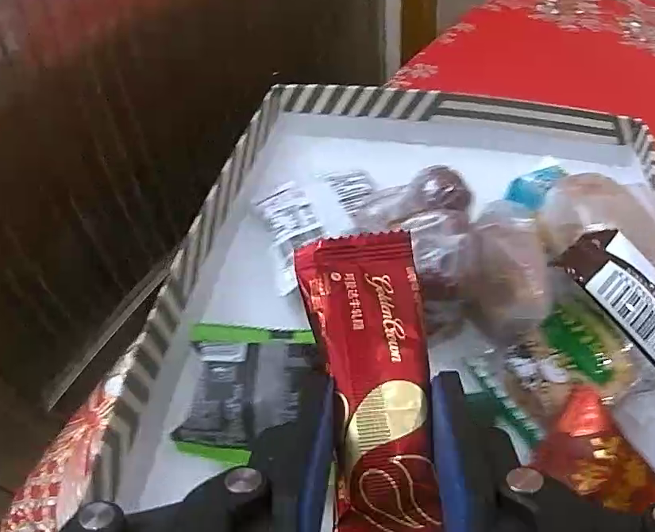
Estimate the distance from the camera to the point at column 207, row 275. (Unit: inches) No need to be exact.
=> 8 inches
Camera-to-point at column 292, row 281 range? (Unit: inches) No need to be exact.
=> 8 inches
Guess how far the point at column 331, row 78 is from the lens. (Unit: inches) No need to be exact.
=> 27 inches
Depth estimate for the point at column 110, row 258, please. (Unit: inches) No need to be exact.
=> 18 inches
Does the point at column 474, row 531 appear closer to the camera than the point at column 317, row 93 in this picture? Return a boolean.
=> true
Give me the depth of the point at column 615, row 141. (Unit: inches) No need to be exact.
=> 10 inches
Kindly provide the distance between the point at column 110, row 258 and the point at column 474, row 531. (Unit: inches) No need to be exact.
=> 18 inches
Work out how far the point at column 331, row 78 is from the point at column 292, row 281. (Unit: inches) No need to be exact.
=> 22 inches
